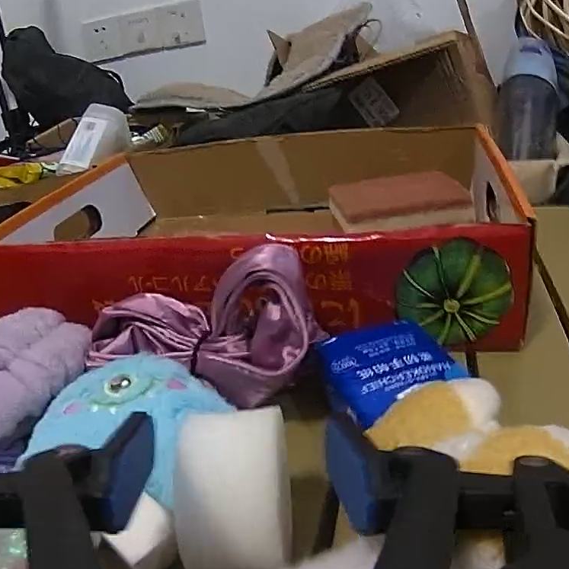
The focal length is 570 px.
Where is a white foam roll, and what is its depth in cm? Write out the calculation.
Location: (232, 475)
Edges: (173, 499), (290, 490)
Size in the image = √((290 − 173)² + (499 − 490)²) = 117 px
Real size ≈ 3.2 cm
Depth = focal length × real size / size in the image = 570 × 3.2 / 117 = 15.6 cm
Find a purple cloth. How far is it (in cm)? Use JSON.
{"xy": [232, 348], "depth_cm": 25.3}
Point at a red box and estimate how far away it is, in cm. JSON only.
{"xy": [164, 221], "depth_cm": 52.2}
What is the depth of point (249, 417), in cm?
16.6
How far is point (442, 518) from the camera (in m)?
0.072
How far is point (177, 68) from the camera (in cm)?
102.2
